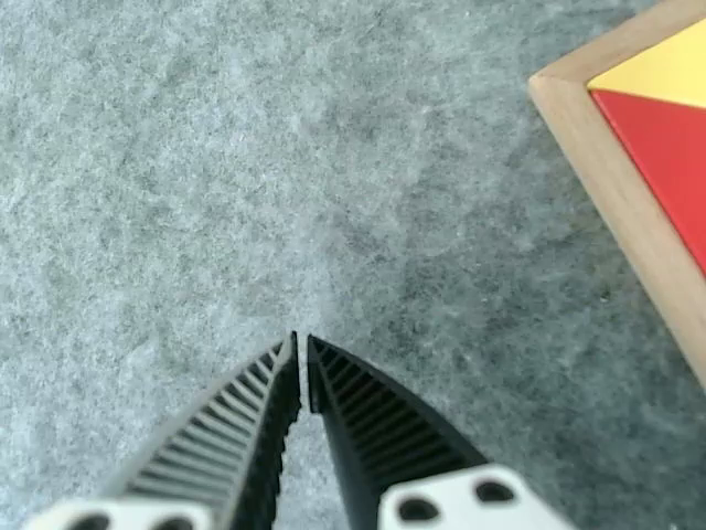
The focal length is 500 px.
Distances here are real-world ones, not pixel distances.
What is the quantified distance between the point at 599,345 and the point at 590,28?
8.5cm

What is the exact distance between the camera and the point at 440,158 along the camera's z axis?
14.5 centimetres

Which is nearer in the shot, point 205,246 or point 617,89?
point 617,89

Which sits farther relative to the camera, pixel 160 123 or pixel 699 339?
pixel 160 123

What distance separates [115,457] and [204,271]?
72 mm

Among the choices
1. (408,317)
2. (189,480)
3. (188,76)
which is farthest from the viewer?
(188,76)

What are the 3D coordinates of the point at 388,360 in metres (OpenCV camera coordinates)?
(0.011, 0.027, 0.145)

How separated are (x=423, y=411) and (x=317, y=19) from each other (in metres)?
0.131

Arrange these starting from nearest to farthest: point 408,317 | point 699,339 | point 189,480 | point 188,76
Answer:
1. point 189,480
2. point 699,339
3. point 408,317
4. point 188,76

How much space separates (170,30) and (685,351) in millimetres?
192

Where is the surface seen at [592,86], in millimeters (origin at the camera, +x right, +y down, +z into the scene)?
(62, -47, 128)

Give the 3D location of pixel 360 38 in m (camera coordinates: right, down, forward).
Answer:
(0.003, -0.073, 0.158)

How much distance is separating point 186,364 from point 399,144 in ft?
0.326

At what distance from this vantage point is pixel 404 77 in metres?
0.151

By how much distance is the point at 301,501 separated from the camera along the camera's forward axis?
0.149 metres

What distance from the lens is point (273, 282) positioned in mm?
159

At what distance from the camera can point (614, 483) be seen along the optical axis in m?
0.123

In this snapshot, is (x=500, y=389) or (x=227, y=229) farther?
(x=227, y=229)

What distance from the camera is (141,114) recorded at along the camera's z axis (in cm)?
18.3

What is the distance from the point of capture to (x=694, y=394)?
12.0 cm

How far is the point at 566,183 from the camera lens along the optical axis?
0.132 metres

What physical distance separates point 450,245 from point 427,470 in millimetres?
73

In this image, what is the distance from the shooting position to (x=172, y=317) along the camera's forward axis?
170mm
